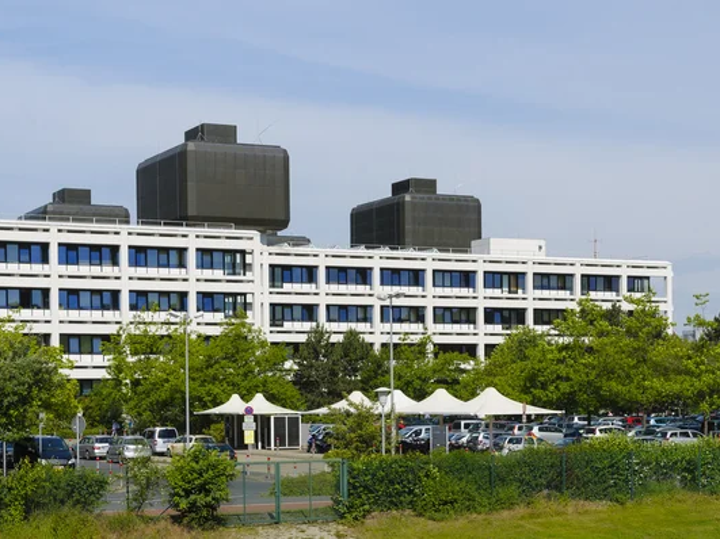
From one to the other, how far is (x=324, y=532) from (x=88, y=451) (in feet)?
123

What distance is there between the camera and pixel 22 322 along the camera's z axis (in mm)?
69843

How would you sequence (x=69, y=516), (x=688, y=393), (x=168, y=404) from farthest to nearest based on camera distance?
(x=168, y=404), (x=688, y=393), (x=69, y=516)

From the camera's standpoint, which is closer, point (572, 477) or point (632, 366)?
point (572, 477)

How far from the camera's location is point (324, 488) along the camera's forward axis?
35303 millimetres

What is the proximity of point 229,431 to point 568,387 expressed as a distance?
74.1ft

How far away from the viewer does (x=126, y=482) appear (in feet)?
107

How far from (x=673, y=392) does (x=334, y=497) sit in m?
33.7

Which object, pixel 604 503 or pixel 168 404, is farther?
pixel 168 404

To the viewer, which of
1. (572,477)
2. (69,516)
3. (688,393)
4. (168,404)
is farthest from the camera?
(168,404)

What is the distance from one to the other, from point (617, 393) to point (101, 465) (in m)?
27.4

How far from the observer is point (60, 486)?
31942 mm

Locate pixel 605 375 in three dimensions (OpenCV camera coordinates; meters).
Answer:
(13.54, 5.87, 67.85)

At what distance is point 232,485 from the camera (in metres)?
36.4

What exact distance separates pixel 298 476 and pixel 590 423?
43.8 metres

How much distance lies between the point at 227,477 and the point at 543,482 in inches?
399

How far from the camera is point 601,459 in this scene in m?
38.3

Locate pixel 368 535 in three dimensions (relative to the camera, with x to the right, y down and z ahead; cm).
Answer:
(22, 721, 3319)

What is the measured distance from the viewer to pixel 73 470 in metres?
32.7

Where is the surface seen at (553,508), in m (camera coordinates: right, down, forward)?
(5.80, 7.16, 36.79)

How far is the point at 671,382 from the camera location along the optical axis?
213 feet

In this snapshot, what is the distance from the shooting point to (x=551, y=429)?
69.1 m
